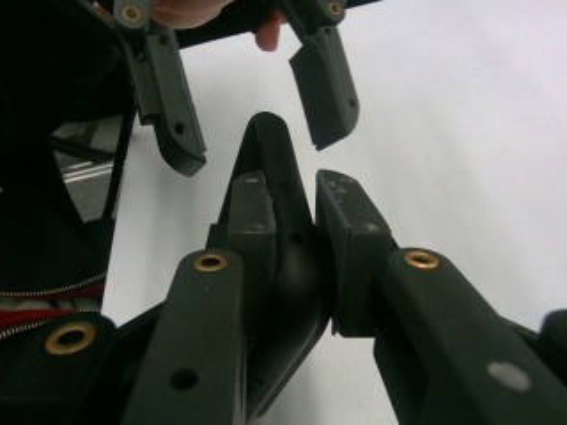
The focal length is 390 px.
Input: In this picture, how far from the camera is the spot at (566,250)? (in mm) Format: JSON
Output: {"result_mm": 242}
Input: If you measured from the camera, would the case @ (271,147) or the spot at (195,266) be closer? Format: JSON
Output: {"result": "spot at (195,266)"}
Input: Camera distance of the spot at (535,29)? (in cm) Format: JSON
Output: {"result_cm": 37.5}
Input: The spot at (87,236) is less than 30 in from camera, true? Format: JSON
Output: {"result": true}
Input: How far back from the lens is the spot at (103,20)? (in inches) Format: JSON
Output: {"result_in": 4.5}
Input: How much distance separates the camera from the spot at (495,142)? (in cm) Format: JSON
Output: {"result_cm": 30.1}
